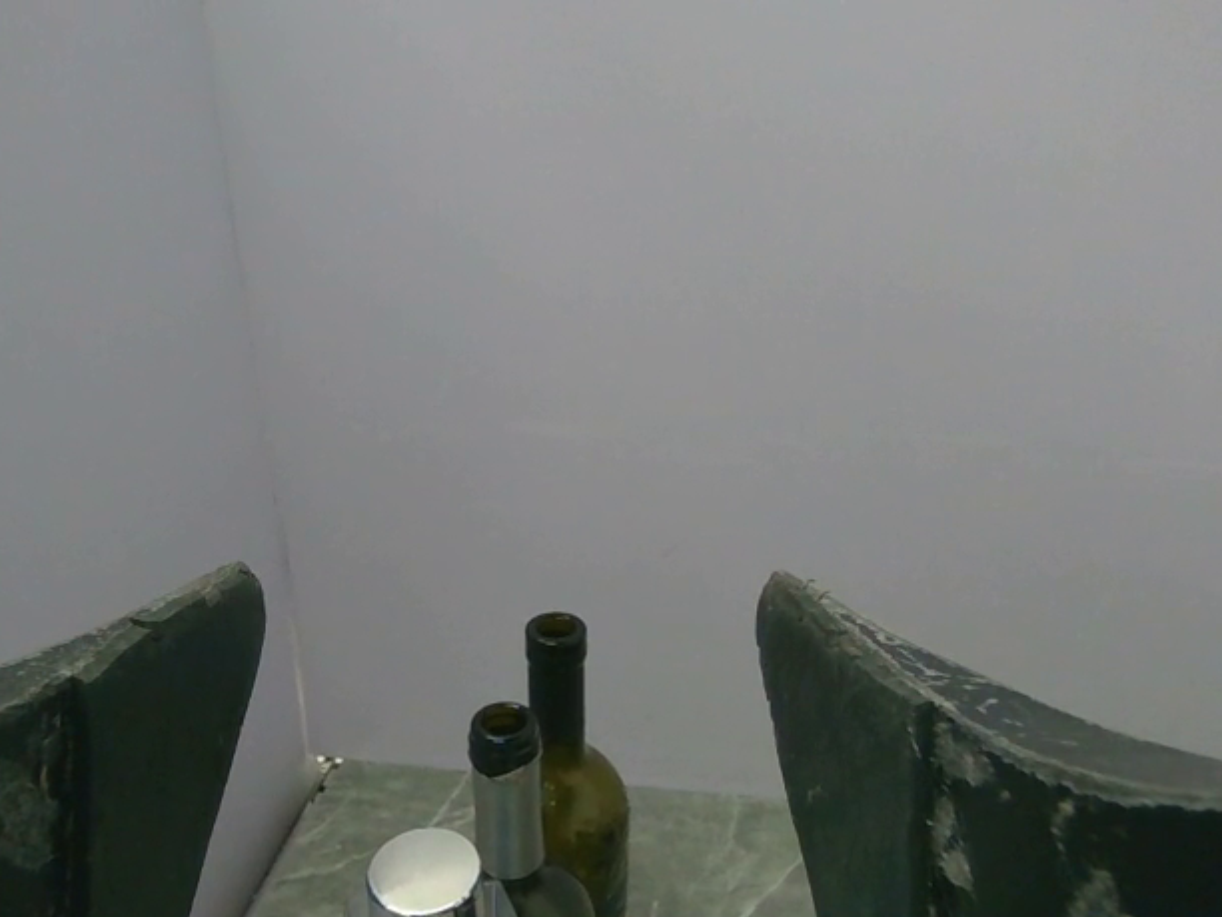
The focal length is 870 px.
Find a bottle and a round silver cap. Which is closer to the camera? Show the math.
Bottle: at (584, 780), depth ≈ 42.9 cm
Round silver cap: at (424, 868), depth ≈ 25.0 cm
Comparison: 25.0 < 42.9
Closer to the camera: round silver cap
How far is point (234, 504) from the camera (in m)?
0.633
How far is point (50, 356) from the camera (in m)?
0.442
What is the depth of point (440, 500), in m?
0.676
